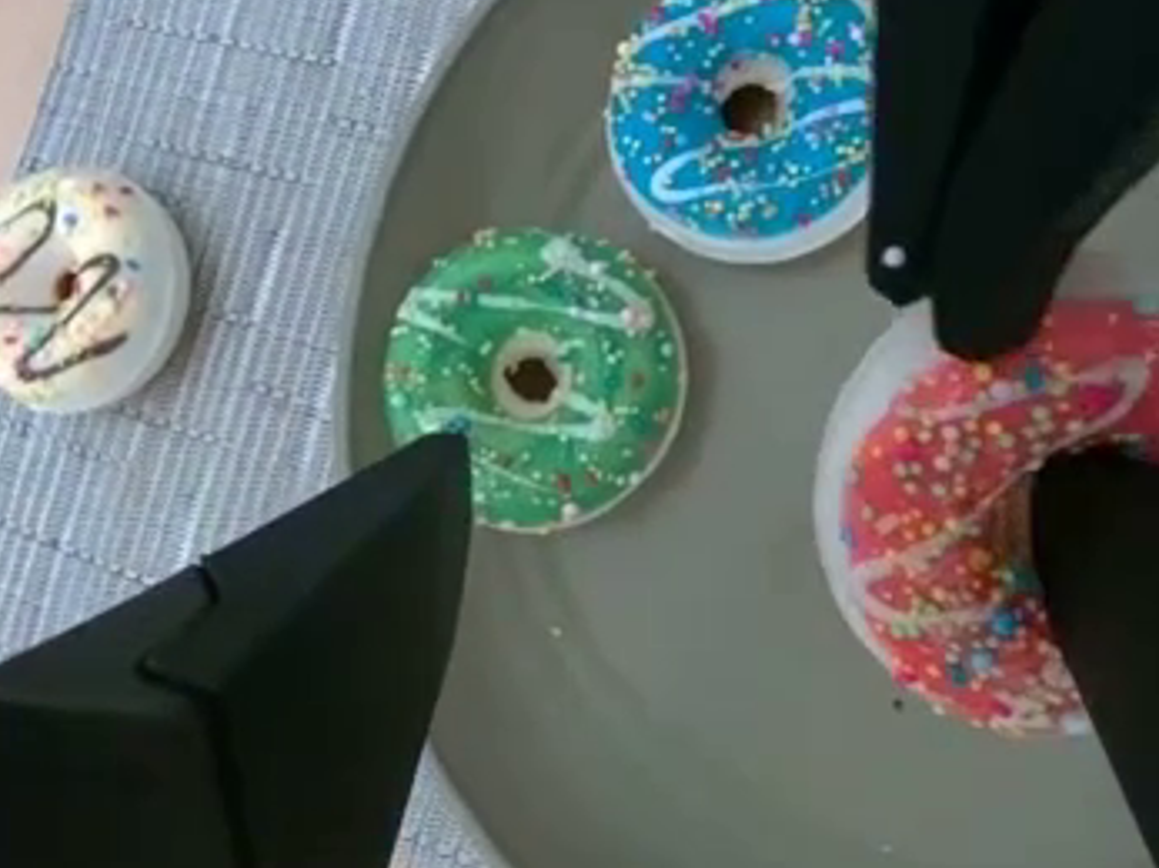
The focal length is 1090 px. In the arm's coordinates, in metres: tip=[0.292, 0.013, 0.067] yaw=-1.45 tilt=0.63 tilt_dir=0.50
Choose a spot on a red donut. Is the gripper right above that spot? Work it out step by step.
Red donut: pixel (946, 492)
Where the gripper would land: (834, 509)
Error right in the image: about 0.019 m
Error up in the image: about -0.001 m
Image right, in the arm's axes = (cos(yaw), sin(yaw)) = (cos(-1.45), sin(-1.45)) = (0.121, -0.993)
Image up, in the arm's axes = (-sin(yaw), cos(yaw)) = (0.993, 0.121)
Move = error right * image right + error up * image up = 0.019 * (0.121, -0.993) + (-0.001) * (0.993, 0.121) = (0.001, -0.019) m
Goal = tip + move = (0.292, 0.013) + (0.001, -0.019) = (0.293, -0.006) m
Length of the move = sqrt(0.001^2 + (-0.019)^2) = 0.019 m
Lined up (within 0.02 m)? 0.019 < 0.02, so yes
